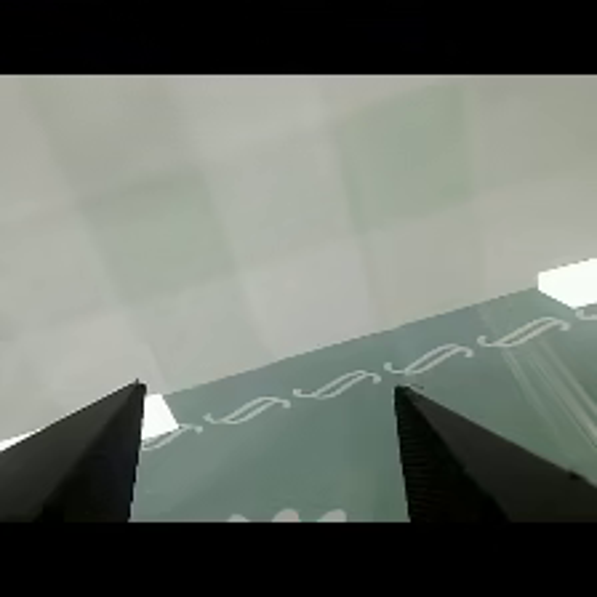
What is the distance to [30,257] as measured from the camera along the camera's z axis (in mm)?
208

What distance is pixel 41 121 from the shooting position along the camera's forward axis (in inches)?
7.31

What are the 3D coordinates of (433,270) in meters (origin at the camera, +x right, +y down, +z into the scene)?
(0.053, -0.013, 0.221)

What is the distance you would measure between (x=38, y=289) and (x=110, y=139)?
0.058m

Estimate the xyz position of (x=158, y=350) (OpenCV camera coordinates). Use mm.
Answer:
(-43, 15, 230)

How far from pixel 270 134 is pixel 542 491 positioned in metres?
0.143

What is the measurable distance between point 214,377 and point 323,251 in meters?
0.063

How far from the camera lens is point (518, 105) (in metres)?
0.193

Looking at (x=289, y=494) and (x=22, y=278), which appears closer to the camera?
(x=22, y=278)

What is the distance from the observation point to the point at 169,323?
0.736ft

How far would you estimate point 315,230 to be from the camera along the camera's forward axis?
0.210 m

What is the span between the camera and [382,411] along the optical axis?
0.827 ft

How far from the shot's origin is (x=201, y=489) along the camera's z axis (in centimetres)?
26.6

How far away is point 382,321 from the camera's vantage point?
231mm

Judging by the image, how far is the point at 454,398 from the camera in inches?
9.90

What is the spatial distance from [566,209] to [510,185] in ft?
0.074

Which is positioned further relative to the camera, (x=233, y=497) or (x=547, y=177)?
(x=233, y=497)

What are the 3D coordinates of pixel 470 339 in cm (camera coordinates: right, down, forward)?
(7.1, 1.1, 23.8)

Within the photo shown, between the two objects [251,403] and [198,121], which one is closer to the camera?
[198,121]

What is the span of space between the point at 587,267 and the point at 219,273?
12.9 cm
